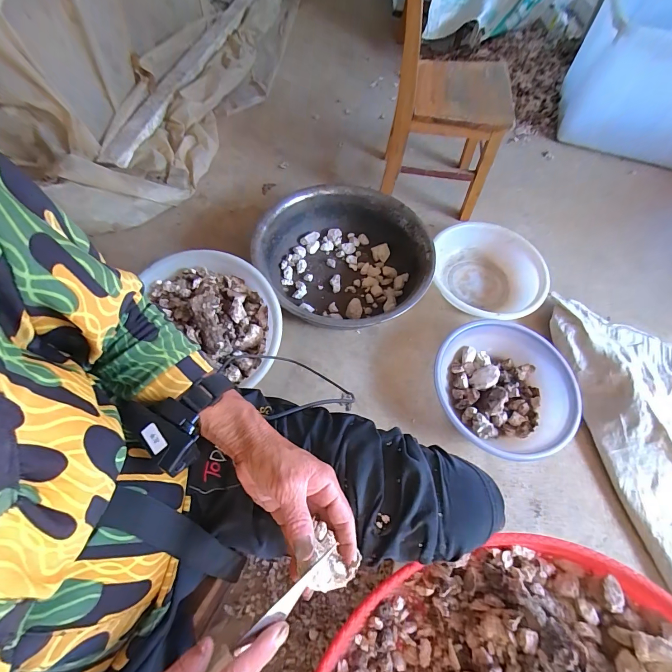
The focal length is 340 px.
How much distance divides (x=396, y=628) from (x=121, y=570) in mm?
298

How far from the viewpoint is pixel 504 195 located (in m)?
1.122

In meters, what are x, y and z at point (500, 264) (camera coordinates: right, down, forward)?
(0.469, -0.203, 0.960)

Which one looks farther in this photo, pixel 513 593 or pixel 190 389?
pixel 513 593

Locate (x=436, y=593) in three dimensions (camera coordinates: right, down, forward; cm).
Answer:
(11.3, 28.8, 37.6)

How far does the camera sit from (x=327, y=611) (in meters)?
0.600

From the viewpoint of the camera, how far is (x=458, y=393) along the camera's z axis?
793 millimetres

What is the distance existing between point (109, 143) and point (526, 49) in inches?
63.49

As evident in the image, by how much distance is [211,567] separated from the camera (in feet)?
1.187

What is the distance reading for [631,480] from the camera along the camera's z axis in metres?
0.711

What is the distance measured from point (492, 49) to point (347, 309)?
4.219 feet

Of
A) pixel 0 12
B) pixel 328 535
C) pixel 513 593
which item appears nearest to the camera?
pixel 328 535

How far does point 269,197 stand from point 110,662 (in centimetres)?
108.3

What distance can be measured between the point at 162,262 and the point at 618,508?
1097 mm

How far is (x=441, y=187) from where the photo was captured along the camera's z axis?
1.006 m

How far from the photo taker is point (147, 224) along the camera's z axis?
3.327 feet

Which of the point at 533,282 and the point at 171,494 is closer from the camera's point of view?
the point at 171,494

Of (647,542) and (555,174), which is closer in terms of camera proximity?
(647,542)

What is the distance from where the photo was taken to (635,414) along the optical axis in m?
0.729

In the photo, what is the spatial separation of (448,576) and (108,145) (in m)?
1.390

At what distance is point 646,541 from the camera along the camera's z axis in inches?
26.50

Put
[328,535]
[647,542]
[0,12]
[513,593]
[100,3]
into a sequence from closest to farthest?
[328,535] < [513,593] < [647,542] < [0,12] < [100,3]

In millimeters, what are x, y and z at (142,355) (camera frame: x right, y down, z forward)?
(-175, 18, 303)
